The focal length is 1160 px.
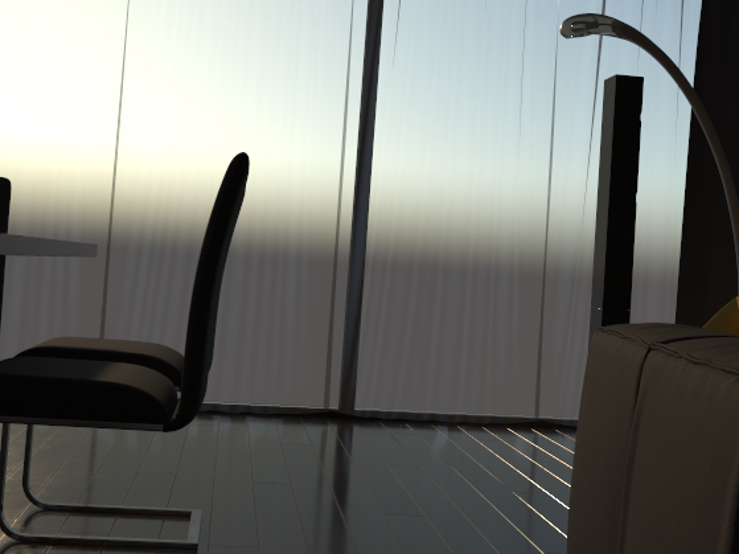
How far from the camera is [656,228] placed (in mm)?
6134

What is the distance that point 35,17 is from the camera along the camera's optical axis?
17.7 feet

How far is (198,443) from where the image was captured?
4725mm

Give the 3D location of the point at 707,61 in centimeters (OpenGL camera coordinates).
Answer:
(171, 109, -580)

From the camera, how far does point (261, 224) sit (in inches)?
225

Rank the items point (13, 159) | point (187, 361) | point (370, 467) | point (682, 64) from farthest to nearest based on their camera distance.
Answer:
point (682, 64)
point (13, 159)
point (370, 467)
point (187, 361)

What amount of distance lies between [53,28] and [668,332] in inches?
163

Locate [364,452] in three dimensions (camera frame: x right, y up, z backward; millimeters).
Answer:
(-22, -712, -4791)

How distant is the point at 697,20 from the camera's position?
613cm

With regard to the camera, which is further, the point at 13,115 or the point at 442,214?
the point at 442,214

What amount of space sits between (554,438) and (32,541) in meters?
3.19

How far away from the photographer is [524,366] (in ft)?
19.7

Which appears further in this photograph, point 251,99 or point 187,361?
point 251,99

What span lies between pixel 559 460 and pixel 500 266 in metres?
1.31

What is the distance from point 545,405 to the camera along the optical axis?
6.01 m

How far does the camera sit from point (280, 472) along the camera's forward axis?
4.20 meters

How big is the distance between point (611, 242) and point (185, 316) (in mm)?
3124

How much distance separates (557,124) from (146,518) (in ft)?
11.3

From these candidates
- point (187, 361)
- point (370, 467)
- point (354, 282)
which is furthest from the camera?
point (354, 282)

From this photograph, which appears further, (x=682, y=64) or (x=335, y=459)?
(x=682, y=64)

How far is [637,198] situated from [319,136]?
173cm

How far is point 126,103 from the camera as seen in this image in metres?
5.53

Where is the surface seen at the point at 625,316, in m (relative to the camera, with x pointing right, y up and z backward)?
(0.63, -0.10, -2.86)
